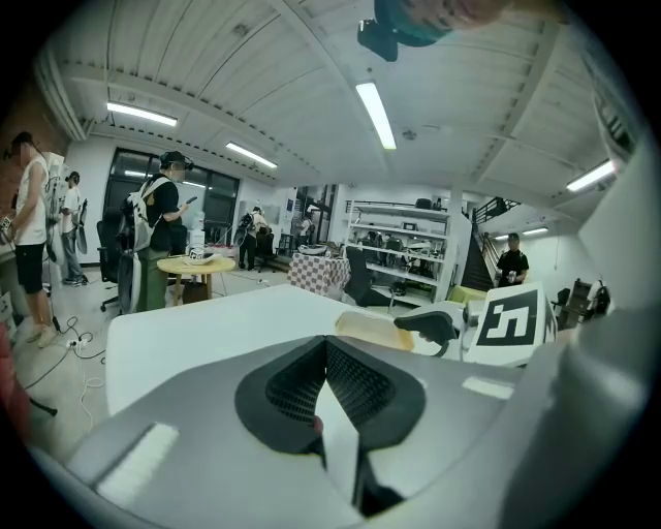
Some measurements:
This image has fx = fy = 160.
the spot at <264, 283> distance from lens ... 3.04m.
the spot at <411, 283> vs the spot at <233, 332> nearer ... The spot at <233, 332>.
sensor-to-spot at <431, 173> distance ... 2.90m.
the spot at <396, 135> observed depth ... 2.07m.
the spot at <233, 327> depth from viewpoint ... 0.31m.
lens-to-spot at <235, 134> distance ... 2.41m.
straight-line distance the spot at <233, 327> to the spot at <411, 283> ... 3.99m.
